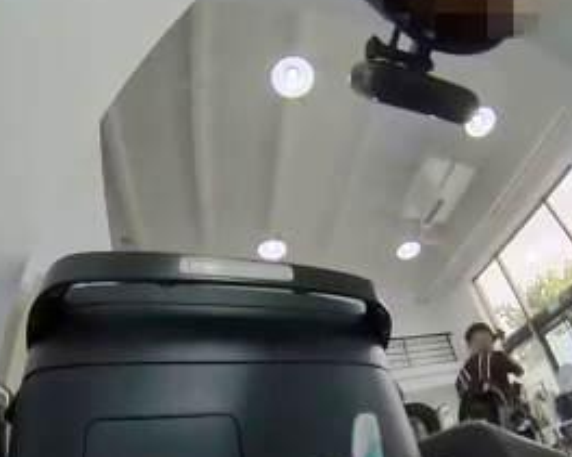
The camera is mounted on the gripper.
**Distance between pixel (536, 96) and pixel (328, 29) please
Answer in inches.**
They're about 131.7 in apart.

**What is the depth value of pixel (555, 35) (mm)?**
About 1507 mm from the camera.

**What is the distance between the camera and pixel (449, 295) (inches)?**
Estimated at 262.6 in.

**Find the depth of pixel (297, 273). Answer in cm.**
39.0 cm, roughly.

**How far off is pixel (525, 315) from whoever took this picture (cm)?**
It's roughly 485.3 cm from the lens.

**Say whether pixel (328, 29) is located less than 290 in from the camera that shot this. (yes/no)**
yes

